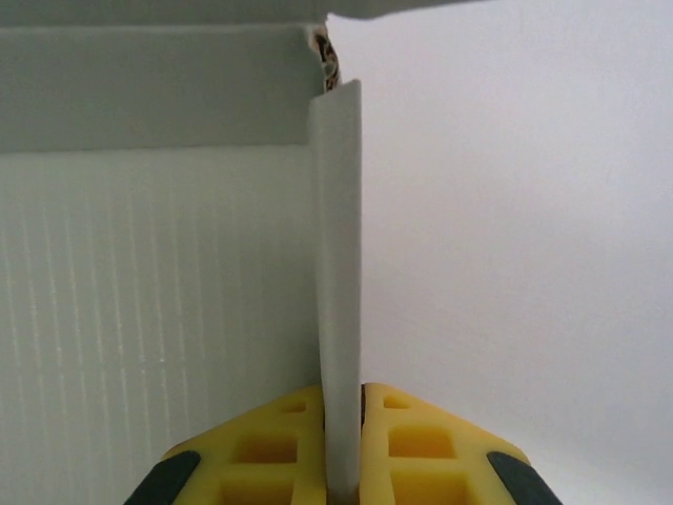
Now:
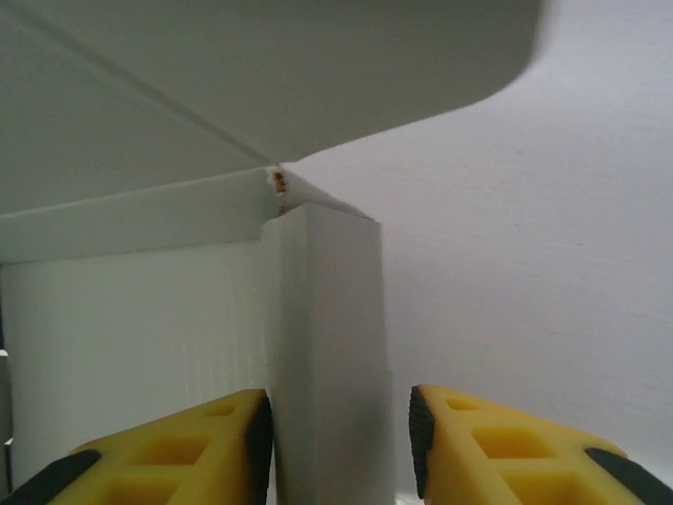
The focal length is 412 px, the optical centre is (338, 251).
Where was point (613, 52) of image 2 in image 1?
out of view
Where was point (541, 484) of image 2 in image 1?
on the gripper
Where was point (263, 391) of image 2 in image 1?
on the gripper
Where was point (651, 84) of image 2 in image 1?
out of view
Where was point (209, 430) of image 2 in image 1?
on the gripper
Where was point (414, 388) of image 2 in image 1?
on the gripper
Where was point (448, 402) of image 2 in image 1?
on the gripper
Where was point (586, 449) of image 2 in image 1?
on the gripper
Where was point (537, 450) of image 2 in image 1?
on the gripper
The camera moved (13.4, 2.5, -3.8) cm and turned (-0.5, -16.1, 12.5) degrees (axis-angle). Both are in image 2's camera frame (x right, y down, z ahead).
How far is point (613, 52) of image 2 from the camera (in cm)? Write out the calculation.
Match in image 1: out of view, so can't triangulate
Depth ≈ 12.3 cm
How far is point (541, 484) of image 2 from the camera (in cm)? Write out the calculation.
Match in image 1: it moves with the camera, so can't triangulate
Depth ≈ 5.9 cm
